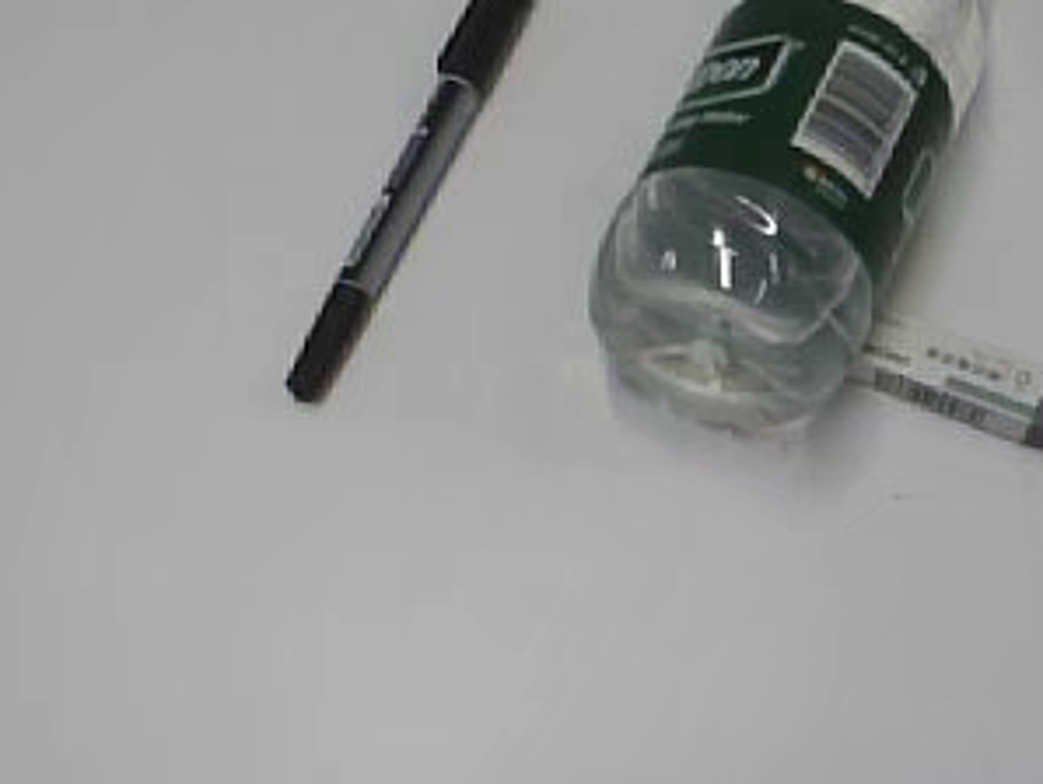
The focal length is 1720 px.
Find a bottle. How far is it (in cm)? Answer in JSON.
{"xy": [764, 218], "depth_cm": 34.5}
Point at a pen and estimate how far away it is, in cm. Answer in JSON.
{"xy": [491, 22], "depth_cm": 42.7}
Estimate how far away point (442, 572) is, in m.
0.364
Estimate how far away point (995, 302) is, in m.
0.401
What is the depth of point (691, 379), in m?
0.365
